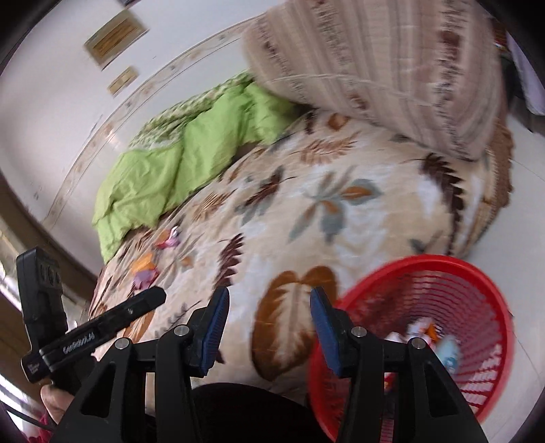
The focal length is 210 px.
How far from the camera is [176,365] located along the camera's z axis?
0.06 meters

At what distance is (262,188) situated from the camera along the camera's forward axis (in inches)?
18.68

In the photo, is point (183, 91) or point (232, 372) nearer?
point (232, 372)

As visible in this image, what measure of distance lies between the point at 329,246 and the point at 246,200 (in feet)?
0.88

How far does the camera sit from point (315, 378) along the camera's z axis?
157 mm

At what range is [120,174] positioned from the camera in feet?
2.26

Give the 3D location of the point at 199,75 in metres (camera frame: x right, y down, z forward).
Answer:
(-0.353, -0.812, 0.788)

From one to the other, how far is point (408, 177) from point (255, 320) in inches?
11.95

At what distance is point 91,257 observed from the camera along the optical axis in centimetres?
107.3

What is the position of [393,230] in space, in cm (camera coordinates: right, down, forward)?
(15.7, -0.6, 23.0)

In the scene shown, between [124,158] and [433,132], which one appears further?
[124,158]

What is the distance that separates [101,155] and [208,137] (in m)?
0.72

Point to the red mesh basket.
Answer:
(477, 273)

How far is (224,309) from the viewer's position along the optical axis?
10.6cm

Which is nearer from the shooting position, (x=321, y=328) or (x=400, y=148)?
(x=321, y=328)

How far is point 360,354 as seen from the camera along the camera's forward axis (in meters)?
0.06

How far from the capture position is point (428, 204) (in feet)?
0.72

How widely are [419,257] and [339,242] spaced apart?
0.354 ft
